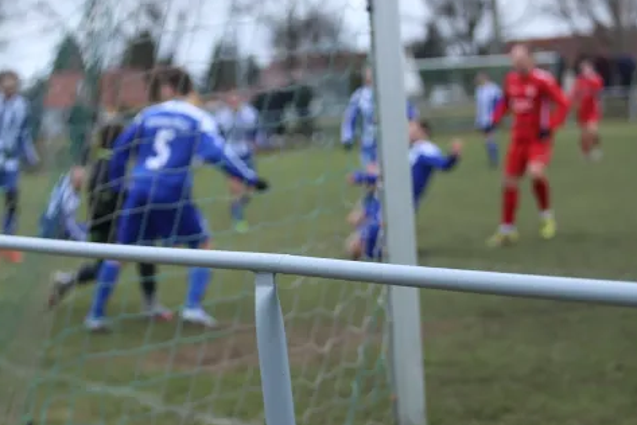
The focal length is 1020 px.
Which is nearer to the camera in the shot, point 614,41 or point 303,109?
point 303,109

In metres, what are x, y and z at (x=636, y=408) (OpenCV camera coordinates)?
(1.32, 0.82, 4.28)

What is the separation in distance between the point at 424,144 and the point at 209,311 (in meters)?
2.25

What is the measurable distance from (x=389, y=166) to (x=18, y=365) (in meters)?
1.67

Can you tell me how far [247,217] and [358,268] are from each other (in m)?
9.63

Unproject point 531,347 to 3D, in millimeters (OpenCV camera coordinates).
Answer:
(1146, 730, 5520)

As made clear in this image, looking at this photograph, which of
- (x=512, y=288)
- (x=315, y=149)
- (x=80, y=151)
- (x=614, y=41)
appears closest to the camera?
(x=512, y=288)

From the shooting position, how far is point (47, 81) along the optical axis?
4.49m

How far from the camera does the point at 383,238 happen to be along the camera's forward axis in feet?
13.3

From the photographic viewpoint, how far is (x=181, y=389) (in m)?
4.98

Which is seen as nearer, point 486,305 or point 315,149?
point 315,149

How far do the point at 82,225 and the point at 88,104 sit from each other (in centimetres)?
74

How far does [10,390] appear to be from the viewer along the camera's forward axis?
406cm

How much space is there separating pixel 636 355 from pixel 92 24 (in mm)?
3106

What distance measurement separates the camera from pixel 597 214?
1143cm

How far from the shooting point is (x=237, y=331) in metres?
5.81

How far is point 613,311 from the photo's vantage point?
6.26 meters

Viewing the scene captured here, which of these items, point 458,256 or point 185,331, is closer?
point 185,331

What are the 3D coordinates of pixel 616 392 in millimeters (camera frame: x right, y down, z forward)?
(1326, 802, 4575)

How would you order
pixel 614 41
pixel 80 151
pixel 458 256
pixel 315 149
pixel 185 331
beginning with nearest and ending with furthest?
pixel 80 151 < pixel 315 149 < pixel 185 331 < pixel 458 256 < pixel 614 41

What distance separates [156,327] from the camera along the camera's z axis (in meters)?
6.37

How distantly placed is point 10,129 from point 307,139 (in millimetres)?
1625

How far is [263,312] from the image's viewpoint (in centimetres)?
224
